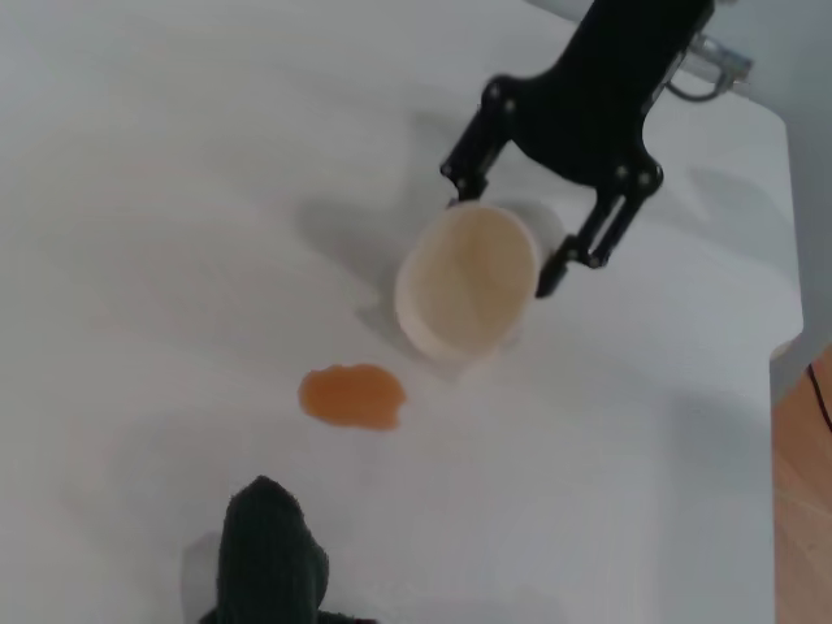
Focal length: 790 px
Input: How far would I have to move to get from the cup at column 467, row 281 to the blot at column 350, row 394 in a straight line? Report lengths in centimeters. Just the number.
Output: 8.4
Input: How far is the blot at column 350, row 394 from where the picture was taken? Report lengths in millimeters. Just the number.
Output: 349
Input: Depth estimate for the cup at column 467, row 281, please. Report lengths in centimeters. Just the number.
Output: 38.8
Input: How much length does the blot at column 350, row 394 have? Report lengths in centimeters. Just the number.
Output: 4.9
